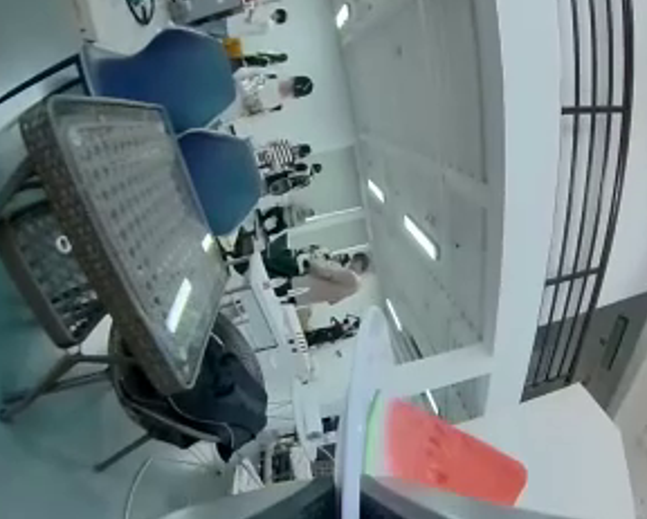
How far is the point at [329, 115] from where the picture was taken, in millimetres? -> ~6627 mm.
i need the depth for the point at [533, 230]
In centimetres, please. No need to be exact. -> ~238 cm.
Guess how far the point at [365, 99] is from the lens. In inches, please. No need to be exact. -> ~235 in.
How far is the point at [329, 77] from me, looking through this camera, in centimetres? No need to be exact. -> ~629 cm.
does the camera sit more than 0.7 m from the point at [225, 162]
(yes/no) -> Yes.
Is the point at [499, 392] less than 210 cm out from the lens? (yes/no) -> No.
